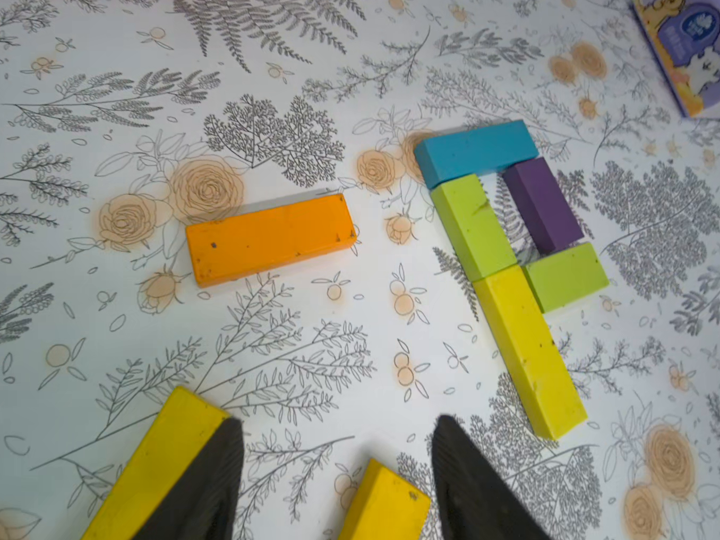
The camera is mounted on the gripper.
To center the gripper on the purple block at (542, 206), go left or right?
To line up with the purple block at (542, 206), the gripper must shift right.
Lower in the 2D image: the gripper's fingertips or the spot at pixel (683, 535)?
In the 2D image, the spot at pixel (683, 535) appears lower than the gripper's fingertips.
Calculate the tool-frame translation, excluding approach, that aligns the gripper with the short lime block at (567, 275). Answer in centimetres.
To line the gripper up with the short lime block at (567, 275) in its own frame, it should move 15.1 centimetres to the right and 4.0 centimetres down.
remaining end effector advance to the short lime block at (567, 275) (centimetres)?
The axial distance from the jaws to the short lime block at (567, 275) is 13.2 centimetres.
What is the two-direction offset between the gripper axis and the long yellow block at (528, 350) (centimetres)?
To line the gripper up with the long yellow block at (528, 350) in its own frame, it should move 11.4 centimetres to the right and 6.3 centimetres down.
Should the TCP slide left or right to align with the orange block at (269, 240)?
The orange block at (269, 240) is positioned to the gripper's left.
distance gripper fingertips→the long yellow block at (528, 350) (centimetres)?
The long yellow block at (528, 350) lies roughly 16.0 centimetres from the fingertips.
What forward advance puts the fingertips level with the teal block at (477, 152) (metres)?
Measured along the approach axis, the fingertips are short of the teal block at (477, 152) by 0.177 metres.
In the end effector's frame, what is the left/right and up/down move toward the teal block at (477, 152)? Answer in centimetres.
The in-plane displacement from the gripper axis to the teal block at (477, 152) amounts to 9.9 centimetres to the right and 2.3 centimetres up.
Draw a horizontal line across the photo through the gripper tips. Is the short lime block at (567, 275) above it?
Yes.
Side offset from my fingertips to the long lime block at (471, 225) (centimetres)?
The left-right offset of the long lime block at (471, 225) with respect to the end effector is 8.7 centimetres to the right.
